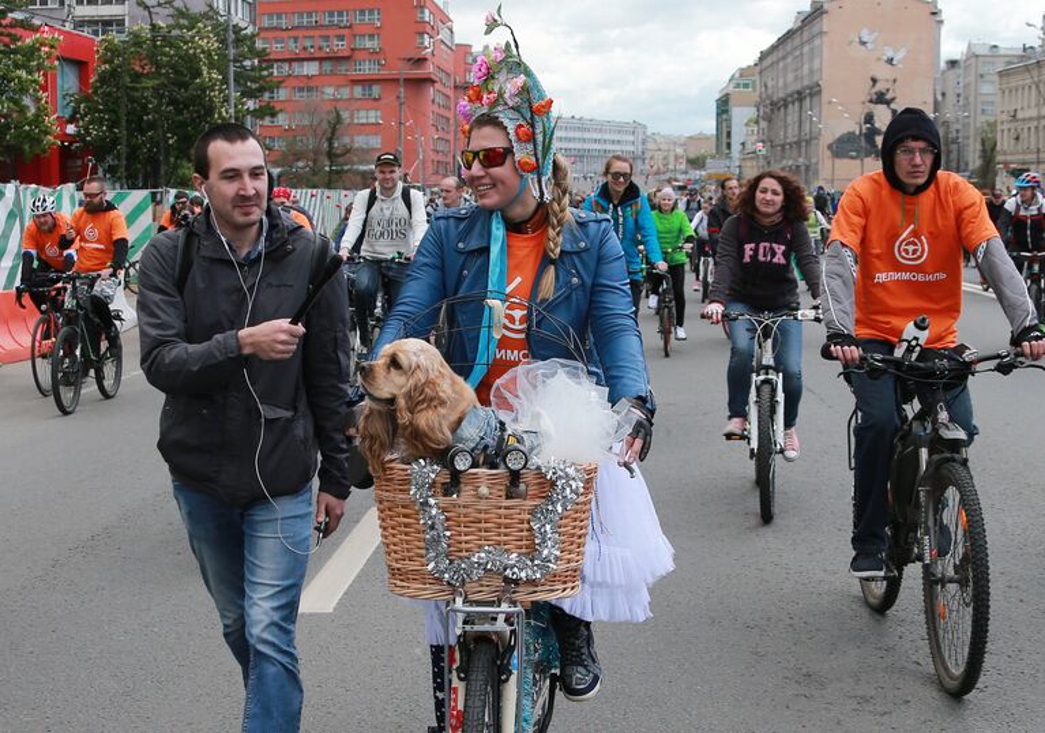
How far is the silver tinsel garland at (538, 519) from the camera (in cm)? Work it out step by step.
Edges: (409, 492), (583, 492)
Actual span ≈ 39.2 cm
Apparent span = 583 - 409 = 174 px
Focal length ≈ 1360 px
Depth = focal length · actual span / apparent span = 1360 · 39.2 / 174 = 306.4 cm
